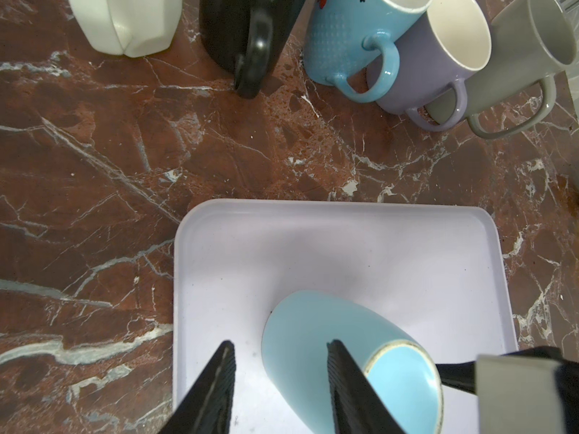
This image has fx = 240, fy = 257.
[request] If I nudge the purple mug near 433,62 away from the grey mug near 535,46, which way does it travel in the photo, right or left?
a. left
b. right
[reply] a
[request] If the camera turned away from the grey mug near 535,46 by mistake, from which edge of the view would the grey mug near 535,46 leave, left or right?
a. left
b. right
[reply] b
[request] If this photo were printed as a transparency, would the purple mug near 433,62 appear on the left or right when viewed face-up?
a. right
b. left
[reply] a
